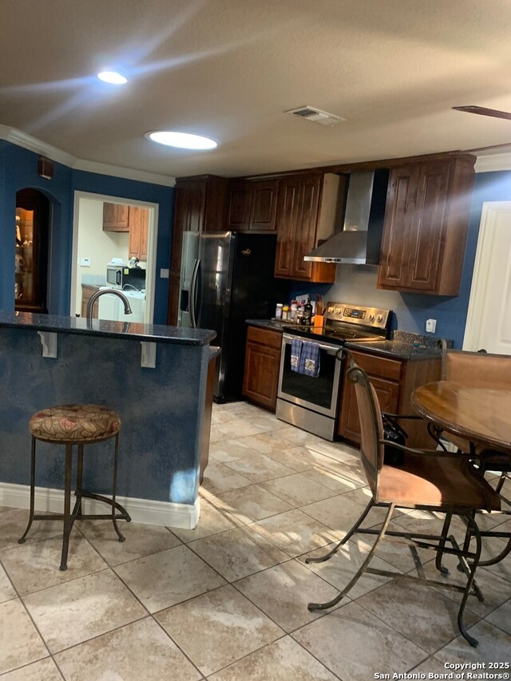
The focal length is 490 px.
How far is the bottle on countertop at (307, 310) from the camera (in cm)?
489.8
